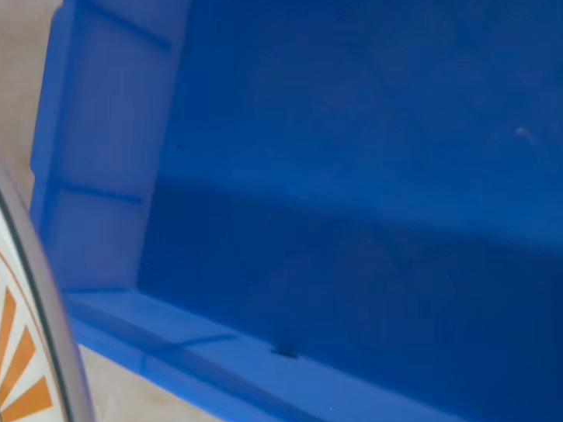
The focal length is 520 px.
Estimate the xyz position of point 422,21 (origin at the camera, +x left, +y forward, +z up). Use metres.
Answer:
(-0.059, 0.293, 0.081)

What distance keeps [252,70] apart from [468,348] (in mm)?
180

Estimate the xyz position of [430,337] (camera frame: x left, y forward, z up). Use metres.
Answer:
(-0.066, 0.276, -0.058)

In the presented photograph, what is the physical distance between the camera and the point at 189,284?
33.5cm

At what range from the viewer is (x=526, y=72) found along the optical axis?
10.79 inches

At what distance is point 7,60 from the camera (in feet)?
1.50

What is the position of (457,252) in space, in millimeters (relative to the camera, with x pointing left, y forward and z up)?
(-74, 276, -20)

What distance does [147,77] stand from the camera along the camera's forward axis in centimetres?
33.2

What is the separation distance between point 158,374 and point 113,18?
193 millimetres

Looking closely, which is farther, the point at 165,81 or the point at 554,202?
the point at 165,81

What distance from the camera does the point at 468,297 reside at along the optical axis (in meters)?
0.27

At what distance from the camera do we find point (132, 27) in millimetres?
316

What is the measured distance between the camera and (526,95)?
0.897 feet

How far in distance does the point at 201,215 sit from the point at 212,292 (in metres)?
0.05

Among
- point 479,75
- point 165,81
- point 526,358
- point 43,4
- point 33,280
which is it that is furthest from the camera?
point 43,4

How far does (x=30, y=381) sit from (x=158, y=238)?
231mm

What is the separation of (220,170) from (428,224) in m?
0.12

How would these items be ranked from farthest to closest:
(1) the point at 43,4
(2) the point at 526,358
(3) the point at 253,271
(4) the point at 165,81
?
1. (1) the point at 43,4
2. (4) the point at 165,81
3. (3) the point at 253,271
4. (2) the point at 526,358

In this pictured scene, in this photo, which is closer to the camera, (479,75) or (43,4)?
(479,75)

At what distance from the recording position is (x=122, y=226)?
0.33 meters

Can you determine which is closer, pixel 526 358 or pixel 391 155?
pixel 526 358

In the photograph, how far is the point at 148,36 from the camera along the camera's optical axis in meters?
0.33

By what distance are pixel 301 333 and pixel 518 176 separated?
0.12 meters
